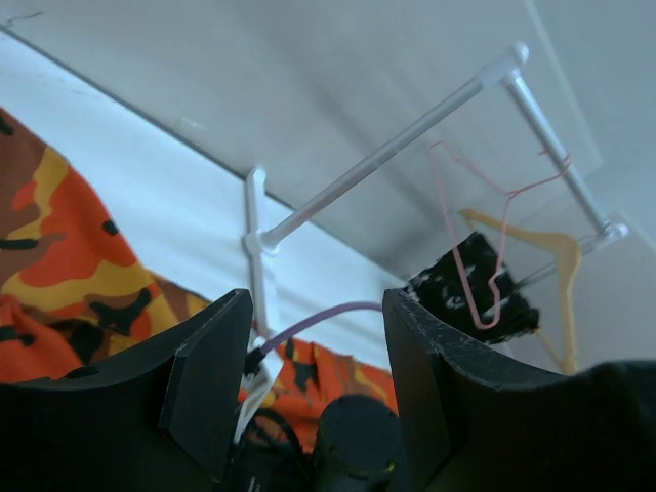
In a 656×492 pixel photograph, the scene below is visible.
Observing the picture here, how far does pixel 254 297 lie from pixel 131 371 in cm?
55.2

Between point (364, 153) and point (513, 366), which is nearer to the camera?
point (513, 366)

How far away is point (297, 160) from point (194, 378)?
28.65 inches

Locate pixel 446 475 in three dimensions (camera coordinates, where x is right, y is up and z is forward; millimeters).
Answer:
(22, -43, 77)

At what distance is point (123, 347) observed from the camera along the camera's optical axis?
40.5 cm

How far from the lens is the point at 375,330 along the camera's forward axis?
0.830 m

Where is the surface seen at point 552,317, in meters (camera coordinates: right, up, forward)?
(0.496, -0.146, 0.888)

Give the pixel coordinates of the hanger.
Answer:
[459,265]

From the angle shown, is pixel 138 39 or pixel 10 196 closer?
pixel 10 196

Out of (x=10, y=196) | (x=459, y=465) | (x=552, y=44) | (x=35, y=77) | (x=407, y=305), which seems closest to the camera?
(x=459, y=465)

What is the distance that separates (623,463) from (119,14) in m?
0.691

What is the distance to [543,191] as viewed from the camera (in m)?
0.986

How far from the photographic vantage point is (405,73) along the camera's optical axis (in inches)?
27.19

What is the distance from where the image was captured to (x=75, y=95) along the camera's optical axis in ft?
1.861

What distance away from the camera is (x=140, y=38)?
57.1cm

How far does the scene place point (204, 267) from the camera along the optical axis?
22.74 inches

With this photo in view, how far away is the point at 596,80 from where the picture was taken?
30.64 inches

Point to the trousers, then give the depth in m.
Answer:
[62,265], 0.418 m

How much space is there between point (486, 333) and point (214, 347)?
0.767 meters
